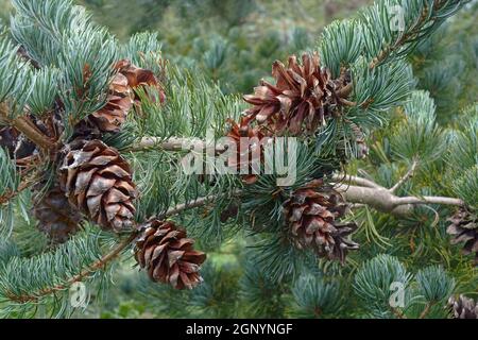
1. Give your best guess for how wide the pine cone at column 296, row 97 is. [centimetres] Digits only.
5.1
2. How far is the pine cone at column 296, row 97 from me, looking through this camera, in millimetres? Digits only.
680
